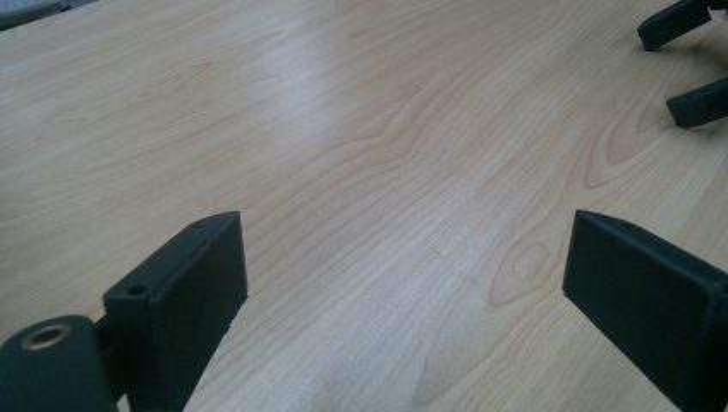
Prompt: How far is the surface at [287, 129] from where the picture was taken?
Response: Roughly 0.249 m from the viewpoint.

Prompt: Depth to the surface at [443, 102], please.
Response: It's 0.264 m away.

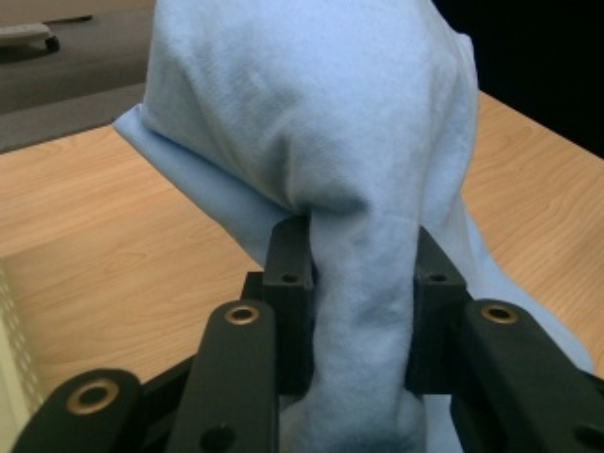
Prompt: How far is the surface at [391, 385] from where the picture was taken?
Response: Roughly 0.078 m from the viewpoint.

Prompt: Depth to the surface at [587, 308], please.
Response: It's 0.324 m away.

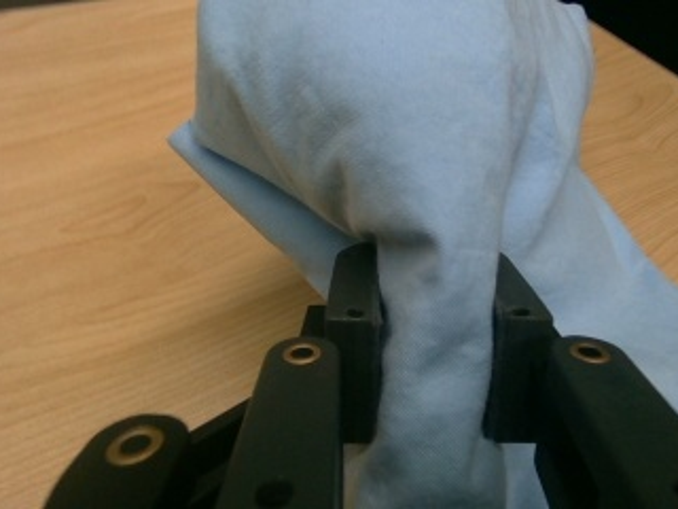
Prompt: How far is the surface at [484, 442] from where the picture was taken?
Response: Roughly 0.080 m from the viewpoint.

Prompt: Depth to the surface at [126, 196], please.
Response: It's 0.219 m away.

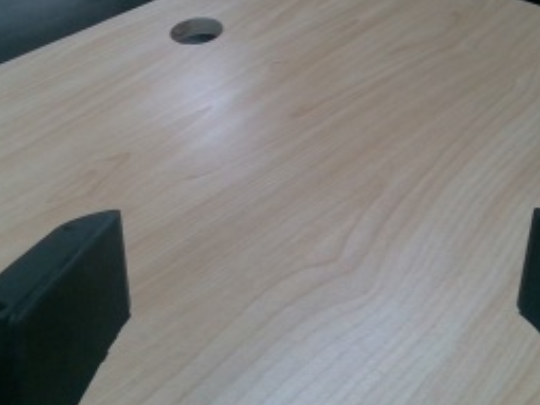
Prompt: How far is the surface at [157, 242] from where the picture was taken?
Response: Roughly 0.266 m from the viewpoint.

Prompt: Depth to the surface at [522, 166], please.
Response: It's 0.292 m away.

